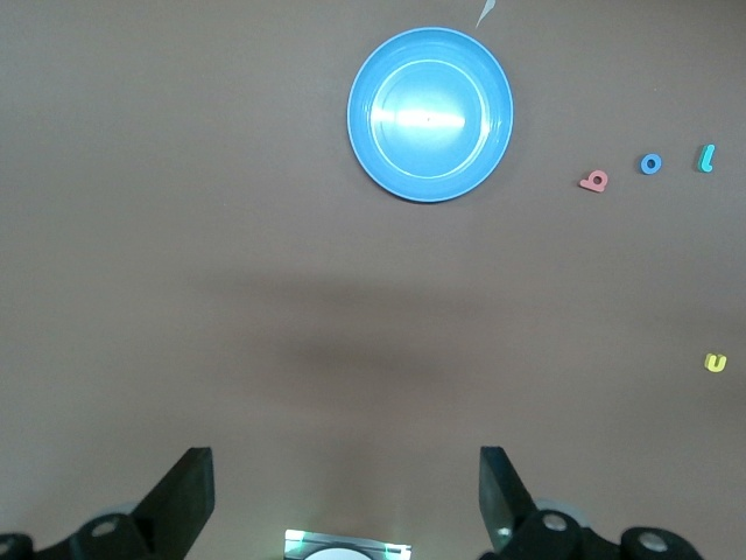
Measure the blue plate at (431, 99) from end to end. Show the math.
Real span: about 19.7 cm
Endpoints: (430, 28), (430, 201)
Span in the image = 201 - 28 = 173 px
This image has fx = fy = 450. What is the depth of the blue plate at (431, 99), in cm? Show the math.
Distance from the camera = focal length * real span / span in the image = 450 * 19.7 / 173 = 51.2 cm
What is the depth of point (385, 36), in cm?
53.7
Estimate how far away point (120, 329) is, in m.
0.617
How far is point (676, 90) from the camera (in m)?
0.551
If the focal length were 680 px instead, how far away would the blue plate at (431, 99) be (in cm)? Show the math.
Distance from the camera = focal length * real span / span in the image = 680 * 19.7 / 173 = 77.4 cm
